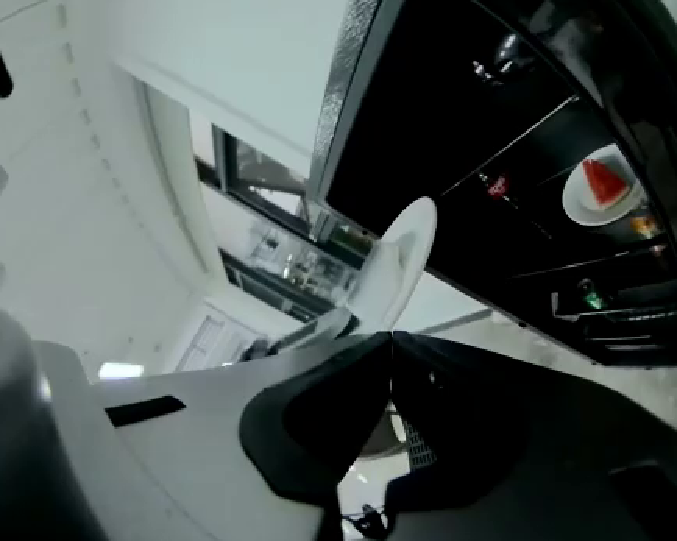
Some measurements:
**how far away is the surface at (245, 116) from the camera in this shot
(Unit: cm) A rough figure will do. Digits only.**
71

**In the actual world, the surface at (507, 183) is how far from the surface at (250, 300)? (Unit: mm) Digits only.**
4048

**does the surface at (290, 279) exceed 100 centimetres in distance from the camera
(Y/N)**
Y.

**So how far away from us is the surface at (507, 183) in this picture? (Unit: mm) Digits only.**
333

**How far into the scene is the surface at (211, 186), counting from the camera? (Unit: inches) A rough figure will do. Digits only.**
65

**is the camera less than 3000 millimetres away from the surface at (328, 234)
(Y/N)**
Y.

